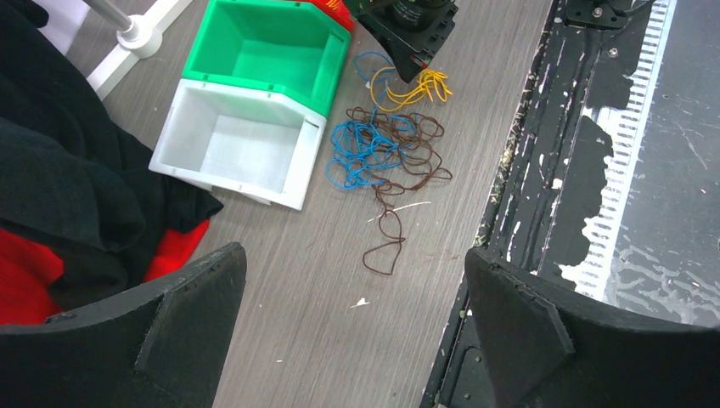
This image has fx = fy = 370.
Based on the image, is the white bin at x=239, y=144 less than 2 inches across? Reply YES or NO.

NO.

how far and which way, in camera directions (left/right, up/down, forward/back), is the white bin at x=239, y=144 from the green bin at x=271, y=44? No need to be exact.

2 inches to the left, 6 inches down, 1 inch back.

